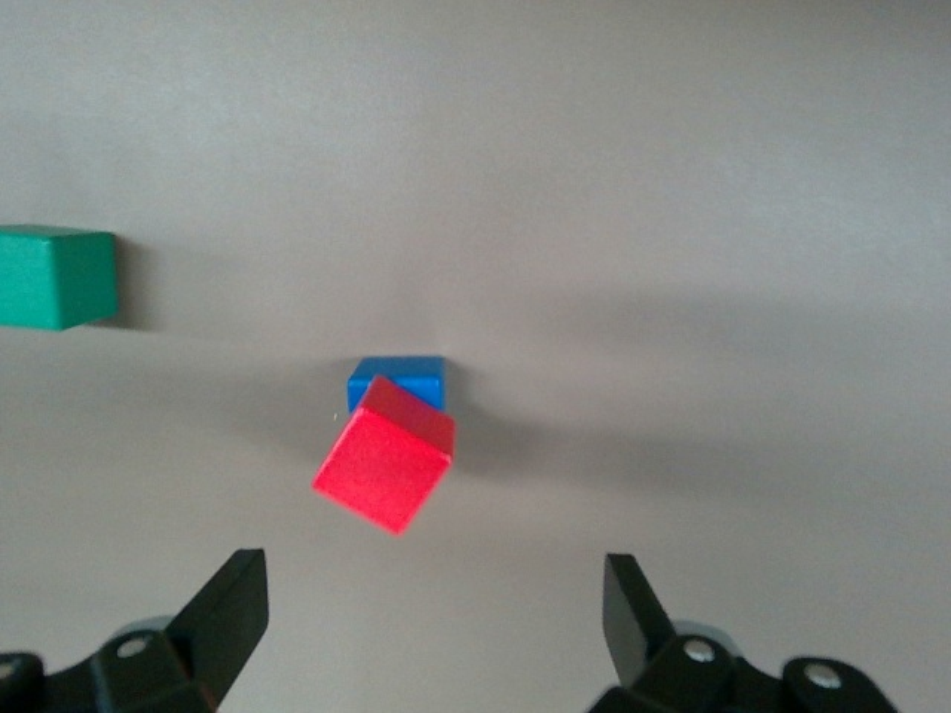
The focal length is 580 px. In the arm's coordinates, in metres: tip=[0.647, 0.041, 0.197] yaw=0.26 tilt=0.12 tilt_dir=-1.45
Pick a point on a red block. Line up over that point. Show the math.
Red block: at (391, 456)
Where the gripper would land: (463, 383)
Offset right in the image ≈ -0.031 m
Offset up in the image ≈ -0.010 m
Image right, in the arm's axes = (cos(yaw), sin(yaw)) = (cos(0.26), sin(0.26)) = (0.966, 0.257)
Image up, in the arm's axes = (-sin(yaw), cos(yaw)) = (-0.257, 0.966)
Move = offset right × image right + offset up × image up = -0.031 × (0.966, 0.257) + (-0.010) × (-0.257, 0.966) = (-0.027, -0.018) m
Goal = tip + move = (0.647, 0.041) + (-0.027, -0.018) = (0.620, 0.023) m
Distance to move = √((-0.027)² + (-0.018)²) = 0.032 m
Lined up before the move (within 0.02 m)? 0.032 ≥ 0.02, so no
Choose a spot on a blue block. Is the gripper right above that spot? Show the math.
Blue block: at (421, 375)
Where the gripper would land: (463, 383)
Offset right in the image ≈ -0.022 m
Offset up in the image ≈ 0.016 m
Image right, in the arm's axes = (cos(yaw), sin(yaw)) = (cos(0.26), sin(0.26)) = (0.966, 0.257)
Image up, in the arm's axes = (-sin(yaw), cos(yaw)) = (-0.257, 0.966)
Move = offset right × image right + offset up × image up = -0.022 × (0.966, 0.257) + 0.016 × (-0.257, 0.966) = (-0.025, 0.010) m
Goal = tip + move = (0.647, 0.041) + (-0.025, 0.010) = (0.622, 0.051) m
Distance to move = √((-0.025)² + 0.010²) = 0.027 m
Lined up (within 0.02 m)? 0.027 ≥ 0.02, so no
